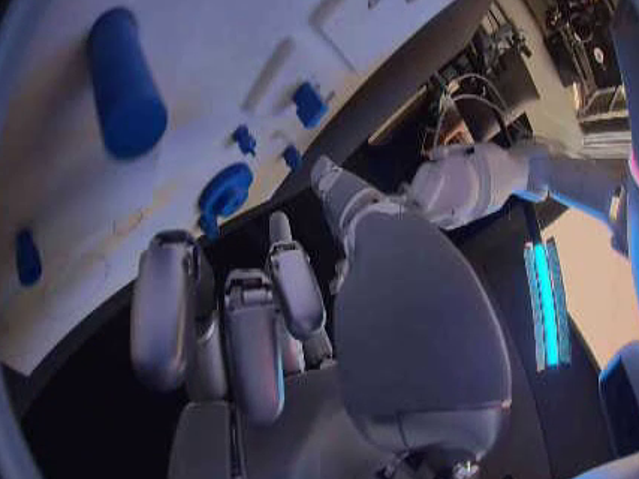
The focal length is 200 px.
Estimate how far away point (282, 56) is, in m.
0.104
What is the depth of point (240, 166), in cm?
17.4
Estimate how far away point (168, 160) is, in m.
0.097
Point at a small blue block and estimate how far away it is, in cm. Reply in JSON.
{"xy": [310, 107], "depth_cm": 14.0}
